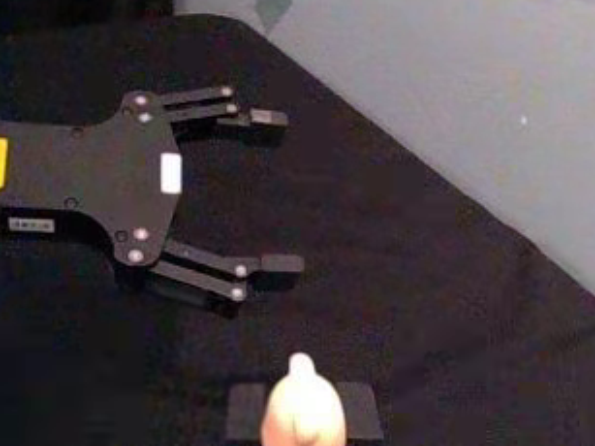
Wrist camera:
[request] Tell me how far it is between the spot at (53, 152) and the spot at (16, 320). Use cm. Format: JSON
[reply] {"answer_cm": 15.0}
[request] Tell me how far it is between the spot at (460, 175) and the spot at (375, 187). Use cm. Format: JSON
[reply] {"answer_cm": 6.7}
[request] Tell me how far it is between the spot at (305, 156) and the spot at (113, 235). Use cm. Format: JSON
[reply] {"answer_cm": 31.4}
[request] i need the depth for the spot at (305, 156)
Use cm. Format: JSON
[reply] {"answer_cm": 59.2}
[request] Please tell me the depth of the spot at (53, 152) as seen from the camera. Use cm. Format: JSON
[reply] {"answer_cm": 30.5}
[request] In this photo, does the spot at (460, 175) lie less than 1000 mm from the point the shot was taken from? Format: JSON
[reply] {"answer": true}
